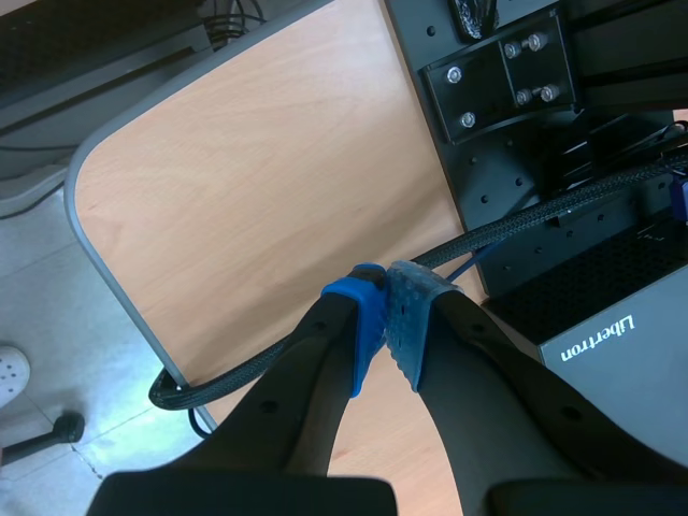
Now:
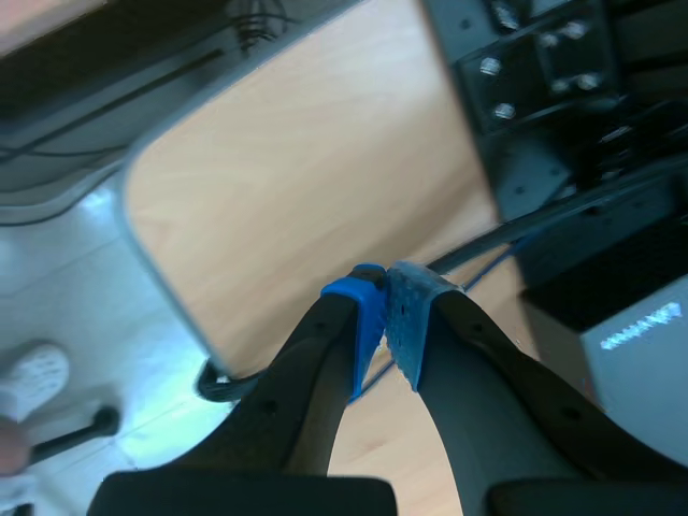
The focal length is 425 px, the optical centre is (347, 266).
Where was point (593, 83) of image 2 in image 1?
[553, 95]
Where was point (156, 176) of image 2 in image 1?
[108, 175]
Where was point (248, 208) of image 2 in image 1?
[206, 210]
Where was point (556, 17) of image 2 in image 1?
[518, 28]
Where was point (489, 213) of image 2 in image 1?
[453, 222]
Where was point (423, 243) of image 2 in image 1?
[386, 250]
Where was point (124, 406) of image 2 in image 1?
[87, 412]
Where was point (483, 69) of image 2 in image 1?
[448, 77]
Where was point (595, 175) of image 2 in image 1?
[558, 187]
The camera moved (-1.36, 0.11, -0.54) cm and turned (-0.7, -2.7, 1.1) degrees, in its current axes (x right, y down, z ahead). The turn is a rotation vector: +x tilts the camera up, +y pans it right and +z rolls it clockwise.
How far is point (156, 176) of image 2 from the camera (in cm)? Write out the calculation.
Same point in image 1: (108, 175)
Lens distortion: small
With the camera's turn undone = (108, 175) rotated by (0.7, 2.7, -1.1) degrees = (131, 176)
Shift in x = 131 − 156 = -25 px
Pixels from centre = 131 − 347 = -216 px
Depth = (focal length × move right − pixels from centre × move ahead) ÷ shift = (425 × (-1.36) − (-216) × (-0.54)) ÷ (-25) = (-578 − 116.64) ÷ (-25) = -694.64 ÷ (-25) = 27.8 cm
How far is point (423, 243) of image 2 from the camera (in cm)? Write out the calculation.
Same point in image 1: (386, 250)
Lens distortion: small
With the camera's turn undone = (386, 250) rotated by (0.7, 2.7, -1.1) degrees = (406, 244)
Shift in x = 406 − 423 = -17 px
Pixels from centre = 406 − 347 = 59 px
Depth = (focal length × move right − pixels from centre × move ahead) ÷ shift = (425 × (-1.36) − 59 × (-0.54)) ÷ (-17) = (-578 − (-31.86)) ÷ (-17) = -546.14 ÷ (-17) = 32.1 cm
